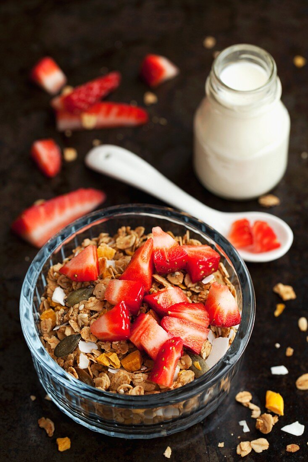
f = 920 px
Tell me the distance from the camera to the glass bowl. In centimeters, please.

44.0 centimeters

I want to know how far the coconut flake at pixel 217,350 is from the camera. In centimeters, please.

46.1 centimeters

Which has the larger depth value, the ribbed glass bowl rim or the white ceramic spoon?

the white ceramic spoon

Range to the red strawberry at pixel 55,215? In centimeters, please.

55.6 centimeters

Is the glass milk bottle less than 80 centimeters away from where the picture was taken? Return a boolean.

true

For this image, determine the depth of point 245,77. In centimeters, please.

52.5 centimeters

